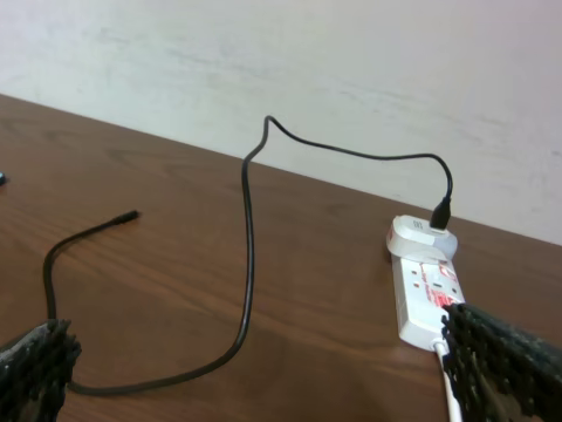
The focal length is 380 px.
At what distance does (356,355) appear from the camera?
32.8cm

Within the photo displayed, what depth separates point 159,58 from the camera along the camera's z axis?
58.5 cm

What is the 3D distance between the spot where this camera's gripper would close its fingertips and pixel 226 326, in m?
0.238

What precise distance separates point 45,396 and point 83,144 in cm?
55.8

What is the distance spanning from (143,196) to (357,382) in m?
0.325

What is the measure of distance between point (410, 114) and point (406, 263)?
0.252 meters

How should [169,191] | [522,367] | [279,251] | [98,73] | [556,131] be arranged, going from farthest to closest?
[98,73]
[556,131]
[169,191]
[279,251]
[522,367]

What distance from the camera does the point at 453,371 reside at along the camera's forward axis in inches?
3.73

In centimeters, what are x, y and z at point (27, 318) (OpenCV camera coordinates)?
(-19.8, 8.4, 27.8)

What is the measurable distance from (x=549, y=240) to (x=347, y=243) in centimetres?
36.3

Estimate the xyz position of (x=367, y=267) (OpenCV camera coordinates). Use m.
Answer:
(0.097, 0.065, 0.446)

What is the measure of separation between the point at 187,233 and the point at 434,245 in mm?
267

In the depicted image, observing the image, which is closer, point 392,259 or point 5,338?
point 5,338

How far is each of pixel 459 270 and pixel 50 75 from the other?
70.9 cm

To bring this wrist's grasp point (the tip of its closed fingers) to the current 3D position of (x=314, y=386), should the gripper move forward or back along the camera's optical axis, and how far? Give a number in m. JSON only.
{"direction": "forward", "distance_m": 0.198}

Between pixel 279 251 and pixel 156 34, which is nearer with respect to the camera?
pixel 279 251

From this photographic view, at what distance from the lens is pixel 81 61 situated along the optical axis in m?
0.607

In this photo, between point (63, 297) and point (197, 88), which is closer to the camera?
point (63, 297)

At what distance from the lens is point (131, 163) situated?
53.8 cm

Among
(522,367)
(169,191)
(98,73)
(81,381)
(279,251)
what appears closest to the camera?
(522,367)

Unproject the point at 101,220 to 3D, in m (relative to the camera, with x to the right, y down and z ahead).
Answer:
(-0.200, 0.011, 0.405)

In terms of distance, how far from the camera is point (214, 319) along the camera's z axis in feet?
1.064

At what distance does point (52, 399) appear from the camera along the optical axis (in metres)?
0.080

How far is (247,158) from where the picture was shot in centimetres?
63.2

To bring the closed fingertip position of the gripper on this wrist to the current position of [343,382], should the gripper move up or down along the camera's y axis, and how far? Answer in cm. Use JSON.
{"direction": "down", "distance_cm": 9.9}

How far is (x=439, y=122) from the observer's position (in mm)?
571

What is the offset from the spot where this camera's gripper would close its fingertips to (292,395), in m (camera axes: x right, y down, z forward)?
(0.016, 0.101, 0.186)
